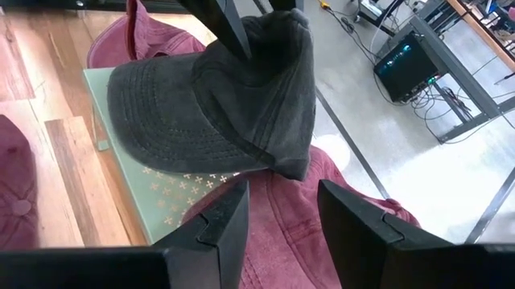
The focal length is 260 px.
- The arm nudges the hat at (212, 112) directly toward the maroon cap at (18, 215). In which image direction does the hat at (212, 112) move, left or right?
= left
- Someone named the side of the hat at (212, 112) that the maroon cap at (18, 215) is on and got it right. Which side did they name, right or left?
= left
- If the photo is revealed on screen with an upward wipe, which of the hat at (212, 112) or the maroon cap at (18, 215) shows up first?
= the maroon cap
